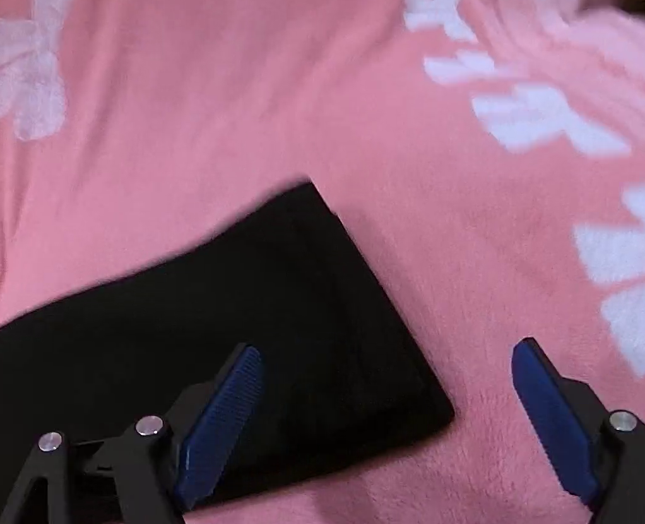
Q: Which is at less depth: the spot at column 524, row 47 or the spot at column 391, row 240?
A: spot at column 391, row 240
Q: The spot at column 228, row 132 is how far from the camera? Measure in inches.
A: 15.5
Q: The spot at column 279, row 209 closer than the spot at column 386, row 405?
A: nope
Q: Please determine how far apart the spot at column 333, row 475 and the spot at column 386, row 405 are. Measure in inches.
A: 1.4
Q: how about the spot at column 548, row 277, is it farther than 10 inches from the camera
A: nope
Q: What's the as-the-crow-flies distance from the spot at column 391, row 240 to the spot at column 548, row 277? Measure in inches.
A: 3.1
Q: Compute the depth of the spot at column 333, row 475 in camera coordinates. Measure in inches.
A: 5.1
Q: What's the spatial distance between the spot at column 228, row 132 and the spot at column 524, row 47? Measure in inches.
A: 14.9
